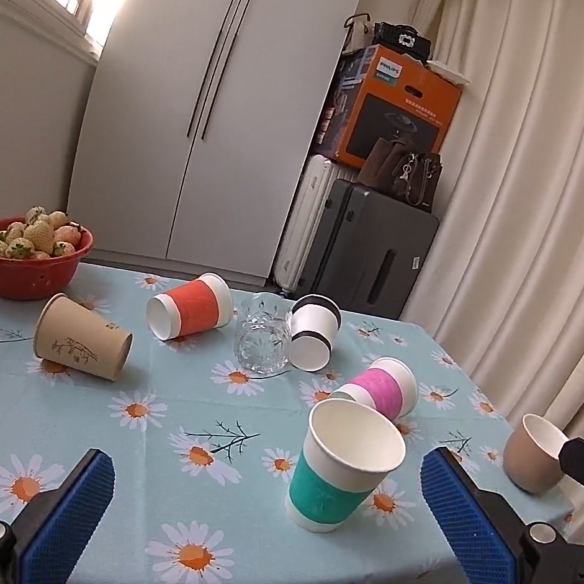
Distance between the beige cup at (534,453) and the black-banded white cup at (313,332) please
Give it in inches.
The segment joining the beige cup at (534,453) and the black-banded white cup at (313,332) has a length of 12.5 in.
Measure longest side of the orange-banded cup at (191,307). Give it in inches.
A ruler laid along the orange-banded cup at (191,307) would read about 4.3 in.
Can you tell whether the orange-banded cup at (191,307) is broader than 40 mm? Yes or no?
Yes.
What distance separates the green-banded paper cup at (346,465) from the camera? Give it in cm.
The green-banded paper cup at (346,465) has a depth from the camera of 23.6 cm.
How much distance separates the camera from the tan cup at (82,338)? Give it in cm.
The camera is separated from the tan cup at (82,338) by 33.3 cm.
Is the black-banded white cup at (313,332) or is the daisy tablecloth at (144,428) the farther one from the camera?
Out of the black-banded white cup at (313,332) and the daisy tablecloth at (144,428), the one further from the camera is the black-banded white cup.
